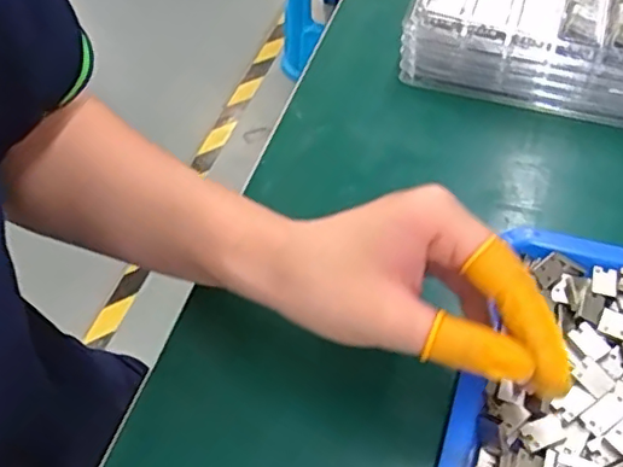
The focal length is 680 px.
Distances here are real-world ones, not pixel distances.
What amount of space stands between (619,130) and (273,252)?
26.4 centimetres

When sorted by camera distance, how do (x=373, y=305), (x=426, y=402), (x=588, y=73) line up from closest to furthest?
(x=373, y=305) → (x=426, y=402) → (x=588, y=73)

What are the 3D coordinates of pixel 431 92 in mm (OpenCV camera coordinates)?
(80, -92, 451)

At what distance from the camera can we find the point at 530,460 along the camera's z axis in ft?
0.911

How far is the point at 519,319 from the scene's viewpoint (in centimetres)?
24.9

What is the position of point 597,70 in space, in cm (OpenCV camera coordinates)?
(17.5, -10.0, 40.8)

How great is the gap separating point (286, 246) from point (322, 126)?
0.565ft

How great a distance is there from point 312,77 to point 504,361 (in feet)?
0.878

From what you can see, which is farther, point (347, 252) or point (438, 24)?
point (438, 24)

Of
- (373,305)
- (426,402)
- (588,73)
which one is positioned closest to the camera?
(373,305)

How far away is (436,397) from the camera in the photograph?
12.31 inches

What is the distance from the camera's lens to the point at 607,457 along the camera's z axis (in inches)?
10.69

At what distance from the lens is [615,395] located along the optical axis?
0.287m

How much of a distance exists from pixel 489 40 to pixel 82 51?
23.7 cm

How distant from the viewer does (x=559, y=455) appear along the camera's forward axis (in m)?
0.274

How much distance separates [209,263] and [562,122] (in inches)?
10.23

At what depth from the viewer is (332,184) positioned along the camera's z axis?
0.403m

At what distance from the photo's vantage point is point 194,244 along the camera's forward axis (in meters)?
0.304

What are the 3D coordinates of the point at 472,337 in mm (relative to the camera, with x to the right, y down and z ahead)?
(61, 39, 253)

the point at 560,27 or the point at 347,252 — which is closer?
the point at 347,252

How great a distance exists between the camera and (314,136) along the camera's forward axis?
1.422 ft

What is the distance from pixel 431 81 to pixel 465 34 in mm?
38
